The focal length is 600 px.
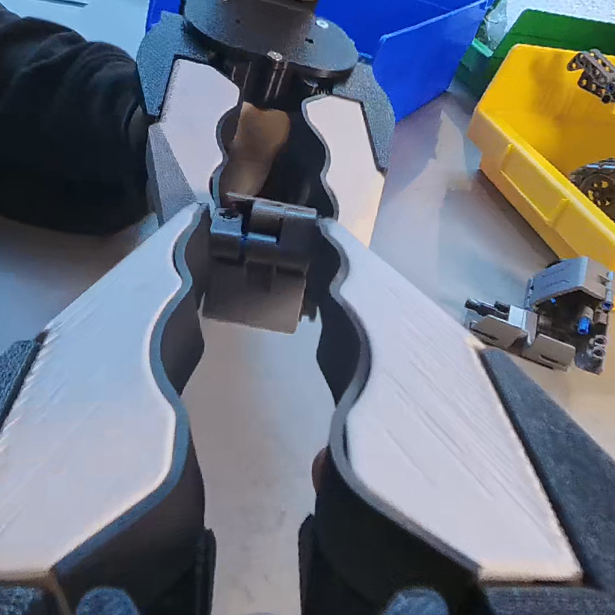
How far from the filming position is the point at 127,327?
95mm

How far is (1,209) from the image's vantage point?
33.8 centimetres

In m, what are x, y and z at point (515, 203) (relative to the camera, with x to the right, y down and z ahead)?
(0.159, -0.084, 0.476)

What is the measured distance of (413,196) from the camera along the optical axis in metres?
0.468

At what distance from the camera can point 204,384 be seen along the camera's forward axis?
28.2 centimetres

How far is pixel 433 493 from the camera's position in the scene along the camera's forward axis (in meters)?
0.073

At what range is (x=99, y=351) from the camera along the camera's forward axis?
0.090 meters

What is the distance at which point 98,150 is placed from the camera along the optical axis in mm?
324

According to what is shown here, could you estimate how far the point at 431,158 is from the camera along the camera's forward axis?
52.9 centimetres

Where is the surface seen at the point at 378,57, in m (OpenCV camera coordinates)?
(0.049, -0.180, 0.424)

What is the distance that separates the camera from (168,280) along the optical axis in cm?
10.6
